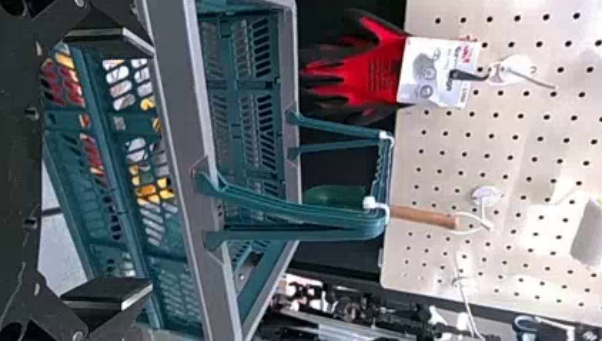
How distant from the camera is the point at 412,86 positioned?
370mm

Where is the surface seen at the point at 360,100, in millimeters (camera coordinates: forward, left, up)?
(390, -75, 89)

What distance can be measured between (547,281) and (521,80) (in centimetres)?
31.9

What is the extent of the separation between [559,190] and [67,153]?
571 mm

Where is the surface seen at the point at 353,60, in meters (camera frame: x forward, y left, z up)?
(0.374, -0.063, 0.134)

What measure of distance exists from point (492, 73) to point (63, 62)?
0.448 metres

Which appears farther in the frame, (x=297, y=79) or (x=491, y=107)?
(x=491, y=107)

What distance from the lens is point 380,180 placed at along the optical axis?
0.244 m

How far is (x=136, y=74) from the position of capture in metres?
0.197

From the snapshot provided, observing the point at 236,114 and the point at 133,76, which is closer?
the point at 133,76

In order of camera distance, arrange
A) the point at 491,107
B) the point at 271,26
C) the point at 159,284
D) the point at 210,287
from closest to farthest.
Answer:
the point at 210,287, the point at 159,284, the point at 271,26, the point at 491,107

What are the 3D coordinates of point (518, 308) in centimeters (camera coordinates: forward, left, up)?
(50.8, -36.1, -23.0)

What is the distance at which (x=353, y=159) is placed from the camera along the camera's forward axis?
0.553 m

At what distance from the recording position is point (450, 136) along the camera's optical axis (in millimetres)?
434

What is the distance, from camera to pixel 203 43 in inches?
14.34

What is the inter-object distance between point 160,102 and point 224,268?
0.126 metres

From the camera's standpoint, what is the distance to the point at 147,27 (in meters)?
0.168

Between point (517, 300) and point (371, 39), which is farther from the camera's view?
point (517, 300)

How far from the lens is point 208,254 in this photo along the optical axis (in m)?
0.226

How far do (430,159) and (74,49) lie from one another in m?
0.428

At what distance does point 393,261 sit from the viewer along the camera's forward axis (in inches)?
21.32

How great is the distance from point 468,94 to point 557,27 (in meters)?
0.113

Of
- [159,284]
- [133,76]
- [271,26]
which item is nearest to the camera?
[133,76]
